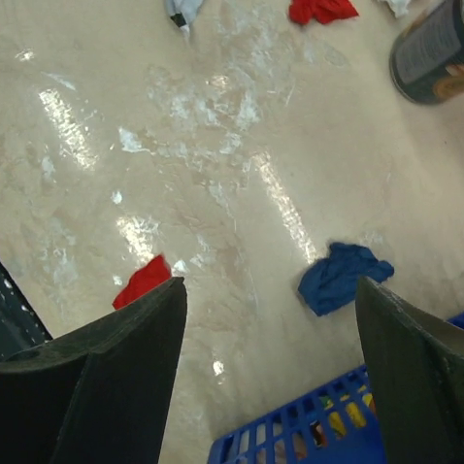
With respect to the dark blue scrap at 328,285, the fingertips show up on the left side of the frame.
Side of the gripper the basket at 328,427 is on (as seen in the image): right
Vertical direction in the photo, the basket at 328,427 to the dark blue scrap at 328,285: up.
